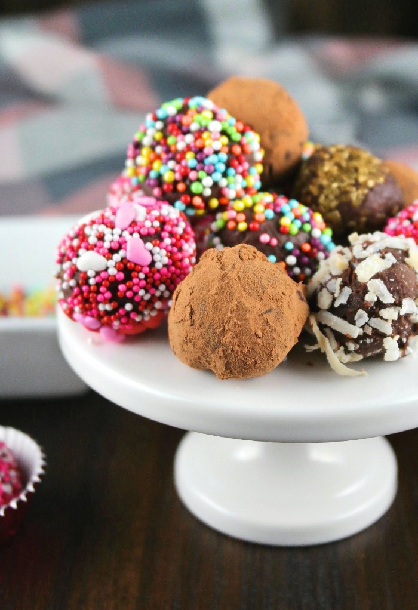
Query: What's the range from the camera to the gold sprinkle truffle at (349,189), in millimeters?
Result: 236 mm
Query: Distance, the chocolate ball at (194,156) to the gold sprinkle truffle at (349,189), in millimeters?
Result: 38 mm
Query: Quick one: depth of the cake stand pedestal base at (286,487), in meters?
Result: 0.249 m
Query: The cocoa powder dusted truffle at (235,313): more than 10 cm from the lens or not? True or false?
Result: true
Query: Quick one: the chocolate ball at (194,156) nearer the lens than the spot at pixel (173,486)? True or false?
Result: true
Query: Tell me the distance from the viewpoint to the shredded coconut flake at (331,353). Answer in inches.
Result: 8.4 in
